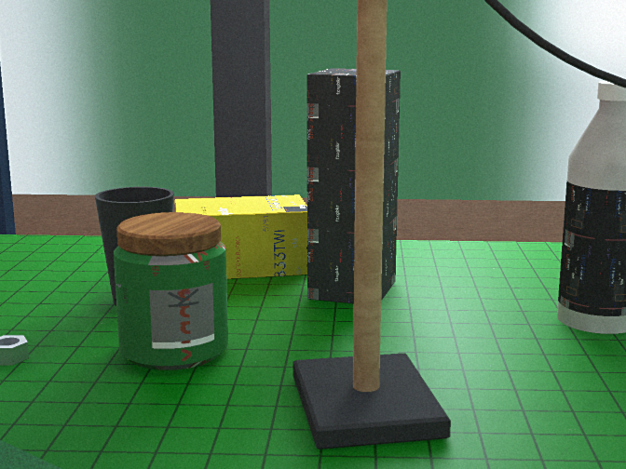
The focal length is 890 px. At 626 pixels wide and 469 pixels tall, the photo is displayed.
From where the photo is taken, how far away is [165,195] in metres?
0.793

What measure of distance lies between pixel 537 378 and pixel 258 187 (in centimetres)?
228.4

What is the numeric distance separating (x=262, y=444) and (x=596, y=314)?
0.319 meters

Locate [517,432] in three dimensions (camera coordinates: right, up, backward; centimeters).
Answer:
(12.8, -12.4, -55.1)

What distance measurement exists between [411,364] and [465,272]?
10.99 inches

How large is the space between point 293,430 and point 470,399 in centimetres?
12.6

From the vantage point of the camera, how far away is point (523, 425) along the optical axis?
560 mm

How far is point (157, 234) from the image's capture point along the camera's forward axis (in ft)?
2.055

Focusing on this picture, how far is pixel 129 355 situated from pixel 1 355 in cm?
9.5

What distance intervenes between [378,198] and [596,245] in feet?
0.800

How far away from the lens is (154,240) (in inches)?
24.46

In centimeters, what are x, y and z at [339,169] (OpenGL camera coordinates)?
(2.3, 5.6, -76.1)

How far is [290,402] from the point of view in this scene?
595 mm

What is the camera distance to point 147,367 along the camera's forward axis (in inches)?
25.54

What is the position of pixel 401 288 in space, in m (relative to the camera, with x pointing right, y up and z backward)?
(0.082, -0.051, -0.829)

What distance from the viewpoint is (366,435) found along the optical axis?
1.748 ft

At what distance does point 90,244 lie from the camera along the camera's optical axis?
98.3 centimetres

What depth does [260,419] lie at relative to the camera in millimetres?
572
